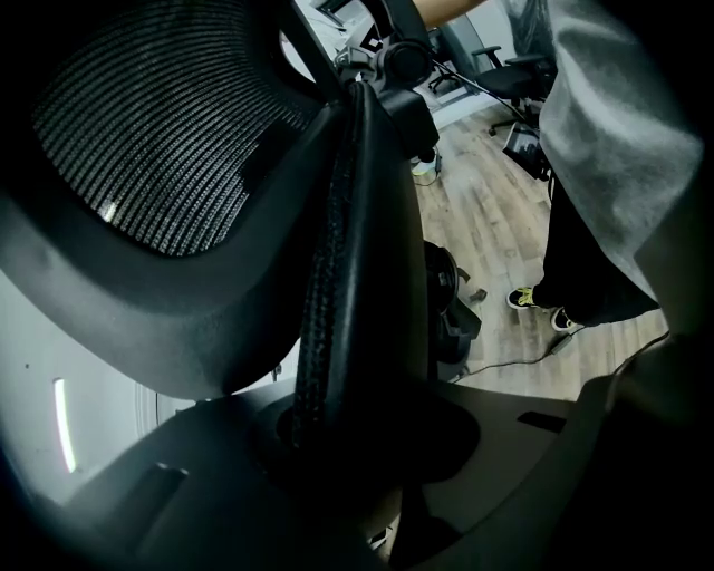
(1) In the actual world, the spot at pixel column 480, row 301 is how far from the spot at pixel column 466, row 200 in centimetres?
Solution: ~72.9 cm.
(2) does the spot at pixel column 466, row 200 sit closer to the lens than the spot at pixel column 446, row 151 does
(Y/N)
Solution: Y.
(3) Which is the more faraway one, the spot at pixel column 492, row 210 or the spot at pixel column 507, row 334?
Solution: The spot at pixel column 492, row 210.
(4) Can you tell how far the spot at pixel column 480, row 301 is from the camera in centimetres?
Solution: ~80.9 cm.
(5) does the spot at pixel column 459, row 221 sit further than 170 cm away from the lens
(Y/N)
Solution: N.
